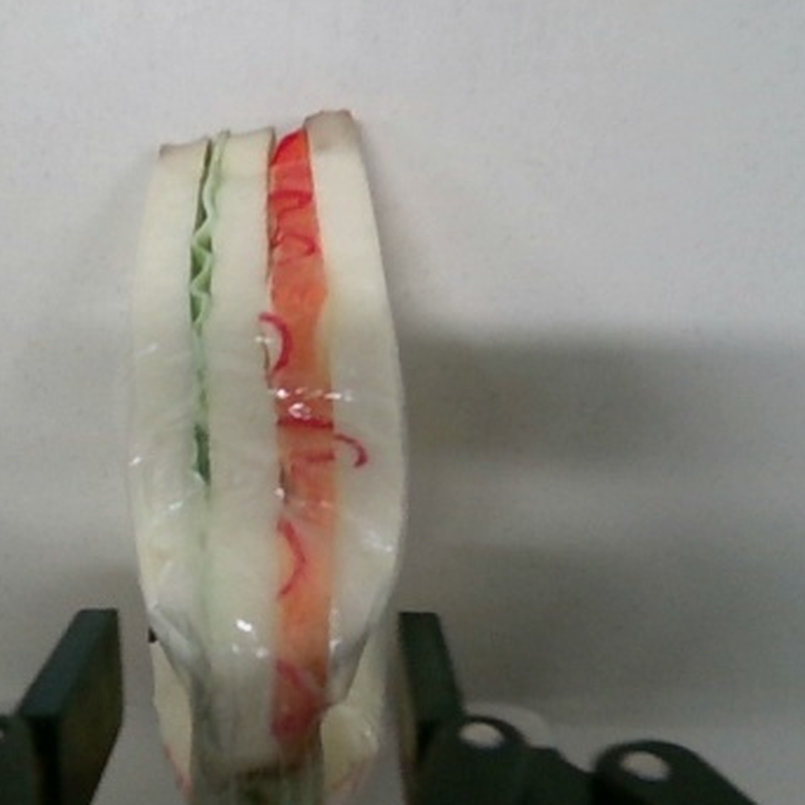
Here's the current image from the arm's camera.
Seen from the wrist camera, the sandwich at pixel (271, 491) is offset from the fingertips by 0.002 m to the right.
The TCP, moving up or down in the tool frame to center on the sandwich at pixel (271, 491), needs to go 0.032 m up.
